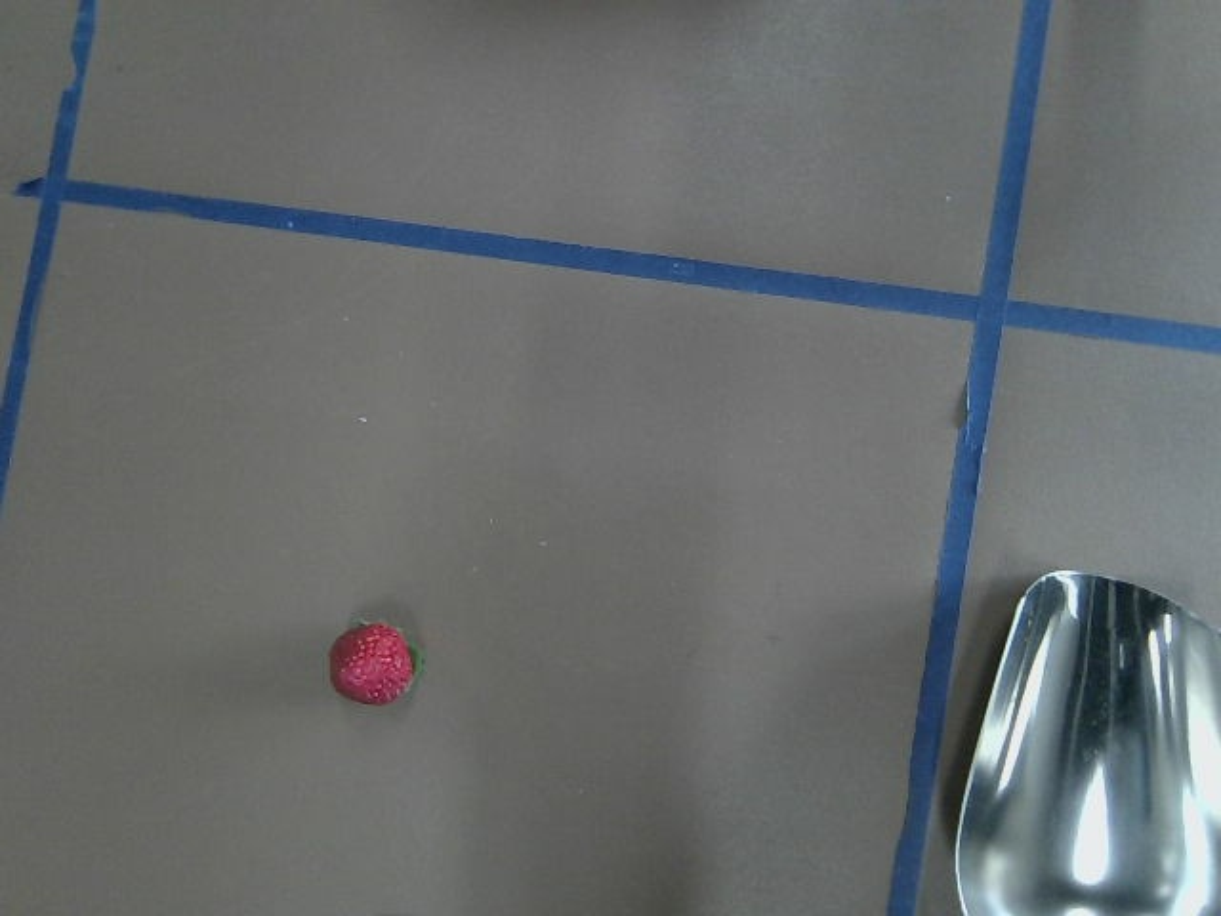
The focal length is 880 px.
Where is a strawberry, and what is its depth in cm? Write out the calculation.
Position in the image: (371, 657)
Edge pixels: (331, 664), (414, 664)
Apparent size = 414 − 331 = 83 px
Actual size ≈ 3.1 cm
Depth = focal length × actual size ÷ apparent size = 880 × 3.1 ÷ 83 = 32.9 cm
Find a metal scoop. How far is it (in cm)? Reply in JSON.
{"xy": [1092, 806], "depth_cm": 31.1}
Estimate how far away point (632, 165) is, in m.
0.356
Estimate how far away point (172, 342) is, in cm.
37.5
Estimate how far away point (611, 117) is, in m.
0.358
